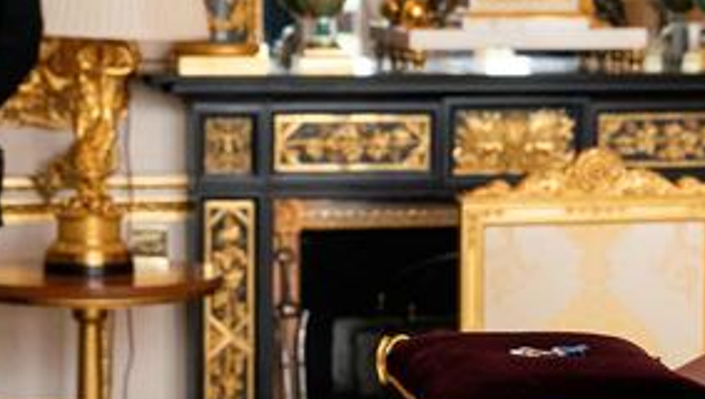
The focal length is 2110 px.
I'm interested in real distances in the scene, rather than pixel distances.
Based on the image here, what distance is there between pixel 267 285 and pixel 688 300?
3.34 feet

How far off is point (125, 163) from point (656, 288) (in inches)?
53.0

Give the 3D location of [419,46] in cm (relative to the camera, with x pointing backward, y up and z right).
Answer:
(-498, 36, 16)

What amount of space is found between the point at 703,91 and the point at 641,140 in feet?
0.61

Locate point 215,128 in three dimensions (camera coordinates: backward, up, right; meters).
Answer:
(-4.85, 0.16, -0.31)

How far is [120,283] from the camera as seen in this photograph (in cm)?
443

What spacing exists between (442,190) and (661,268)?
65cm

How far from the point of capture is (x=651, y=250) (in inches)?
176

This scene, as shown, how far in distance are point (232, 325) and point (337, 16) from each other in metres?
0.78

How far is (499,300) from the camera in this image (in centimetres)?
445

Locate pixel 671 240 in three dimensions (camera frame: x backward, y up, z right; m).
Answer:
(-4.49, -0.09, 0.68)

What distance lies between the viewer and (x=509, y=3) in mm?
5052

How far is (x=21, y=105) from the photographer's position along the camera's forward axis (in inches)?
195

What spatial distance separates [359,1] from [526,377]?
2.92 meters

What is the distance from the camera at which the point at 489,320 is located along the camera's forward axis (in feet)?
14.6

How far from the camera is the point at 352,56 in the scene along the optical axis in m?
5.09

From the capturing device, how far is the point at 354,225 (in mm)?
4997

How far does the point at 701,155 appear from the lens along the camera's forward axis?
5009 millimetres
